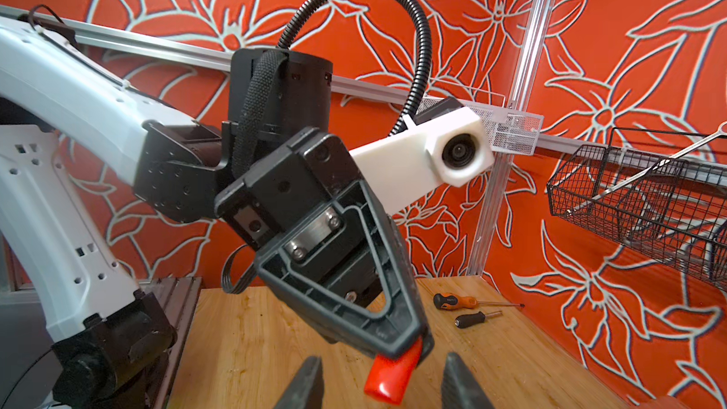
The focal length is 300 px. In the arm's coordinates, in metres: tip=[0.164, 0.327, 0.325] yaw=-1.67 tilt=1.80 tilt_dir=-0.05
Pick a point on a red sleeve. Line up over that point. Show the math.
Red sleeve: at (390, 379)
Spot straight below the gripper: (381, 388)
Offset right in the image ≈ 0.003 m
Offset up in the image ≈ 0.003 m
Image right, in the arm's axes = (cos(yaw), sin(yaw)) = (cos(-1.67), sin(-1.67)) = (-0.099, -0.995)
Image up, in the arm's axes = (-sin(yaw), cos(yaw)) = (0.995, -0.099)
Move = offset right × image right + offset up × image up = 0.003 × (-0.099, -0.995) + 0.003 × (0.995, -0.099) = (0.003, -0.003) m
New position = tip + move = (0.164, 0.327) + (0.003, -0.003) = (0.167, 0.324) m
Distance to move = √(0.003² + (-0.003)²) = 0.004 m
Lined up before moving (within 0.02 m)? 0.004 < 0.02, so yes
